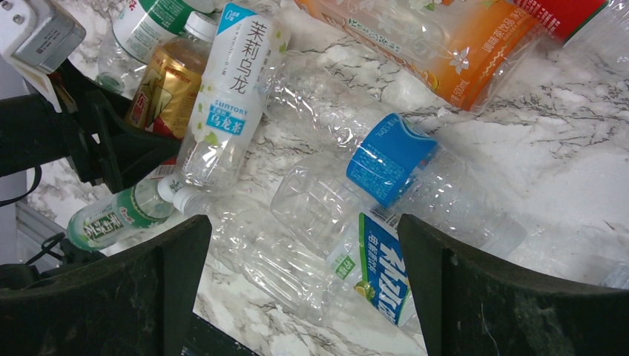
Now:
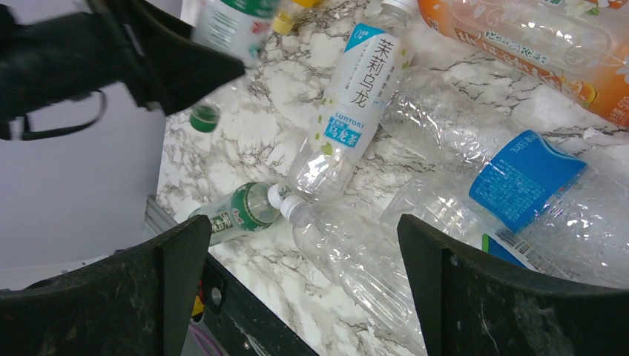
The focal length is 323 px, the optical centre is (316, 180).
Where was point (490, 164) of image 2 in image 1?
[361, 147]
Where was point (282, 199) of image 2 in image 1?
[174, 192]
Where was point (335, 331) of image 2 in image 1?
[247, 314]
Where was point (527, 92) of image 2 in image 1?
[393, 74]
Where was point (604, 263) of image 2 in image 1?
[452, 227]
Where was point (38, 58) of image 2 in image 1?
moved
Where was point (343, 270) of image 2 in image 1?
[242, 259]
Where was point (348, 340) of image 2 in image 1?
[259, 320]
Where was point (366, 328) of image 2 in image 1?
[274, 307]
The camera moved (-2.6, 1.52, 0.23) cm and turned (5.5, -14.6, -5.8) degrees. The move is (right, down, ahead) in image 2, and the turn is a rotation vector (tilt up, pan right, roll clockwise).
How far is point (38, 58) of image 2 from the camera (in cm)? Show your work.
Match in image 1: it moved, so can't triangulate
Depth by eye ≈ 21.4 cm
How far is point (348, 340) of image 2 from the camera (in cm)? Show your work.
Match in image 1: (259, 320)
Lens distortion: small
Corrected for the turn = (259, 320) rotated by (-5.5, 14.6, 5.8) degrees = (325, 353)
Parallax in x = 325 - 348 = -23 px
Pixels from centre = 325 - 316 = 9 px
Depth = (focal length × move right - pixels from centre × move ahead) / parallax = (323 × (-2.6) - 9 × 0.23) / (-23) = (-839.8 - 2.07) / (-23) = -841.87 / (-23) = 36.6 cm
